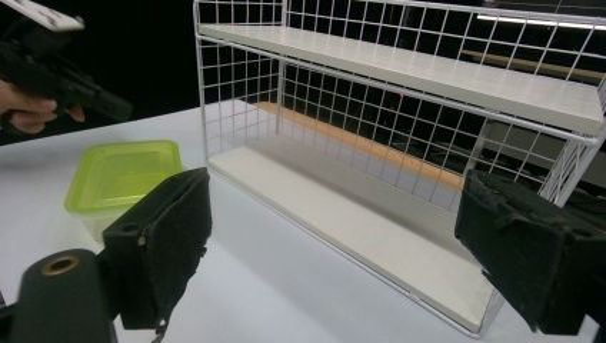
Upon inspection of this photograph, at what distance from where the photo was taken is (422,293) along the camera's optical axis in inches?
11.46

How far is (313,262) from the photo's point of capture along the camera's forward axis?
1.083ft

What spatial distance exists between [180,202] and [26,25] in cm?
40.6

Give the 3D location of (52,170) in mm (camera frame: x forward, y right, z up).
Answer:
(428, -347, 0)

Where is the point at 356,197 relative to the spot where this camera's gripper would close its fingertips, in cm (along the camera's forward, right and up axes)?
(30.4, 6.4, -2.9)

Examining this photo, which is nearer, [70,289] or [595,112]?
[70,289]

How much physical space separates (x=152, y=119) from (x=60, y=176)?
227 mm

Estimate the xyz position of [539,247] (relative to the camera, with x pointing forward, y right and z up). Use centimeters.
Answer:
(6.6, 5.1, -1.6)

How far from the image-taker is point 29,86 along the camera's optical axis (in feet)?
1.150

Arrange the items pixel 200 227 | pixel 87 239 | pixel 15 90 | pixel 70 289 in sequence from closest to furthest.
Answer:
pixel 70 289
pixel 200 227
pixel 87 239
pixel 15 90

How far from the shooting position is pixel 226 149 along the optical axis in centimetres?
52.9

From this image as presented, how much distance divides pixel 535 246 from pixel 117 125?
65.0cm

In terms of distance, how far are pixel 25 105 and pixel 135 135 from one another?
0.609 feet

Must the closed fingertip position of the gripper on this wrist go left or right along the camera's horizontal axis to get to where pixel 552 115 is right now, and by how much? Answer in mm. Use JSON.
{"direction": "right", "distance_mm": 151}

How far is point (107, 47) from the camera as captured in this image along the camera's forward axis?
773mm

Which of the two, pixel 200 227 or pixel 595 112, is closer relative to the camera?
pixel 200 227

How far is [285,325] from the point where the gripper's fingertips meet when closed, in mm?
198

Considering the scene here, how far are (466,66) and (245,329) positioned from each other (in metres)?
0.331

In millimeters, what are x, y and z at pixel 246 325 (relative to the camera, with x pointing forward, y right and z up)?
(261, -47, -130)

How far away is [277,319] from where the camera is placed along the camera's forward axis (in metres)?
0.269

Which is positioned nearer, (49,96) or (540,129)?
(540,129)

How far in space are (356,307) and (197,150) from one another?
0.361 meters

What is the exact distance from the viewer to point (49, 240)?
1.045 ft

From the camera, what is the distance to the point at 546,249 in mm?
64

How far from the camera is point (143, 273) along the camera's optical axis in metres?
0.065

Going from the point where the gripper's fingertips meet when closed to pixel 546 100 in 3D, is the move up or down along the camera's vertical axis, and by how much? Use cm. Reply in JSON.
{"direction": "up", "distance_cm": 5.7}

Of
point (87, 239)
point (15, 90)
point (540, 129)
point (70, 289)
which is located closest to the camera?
point (70, 289)
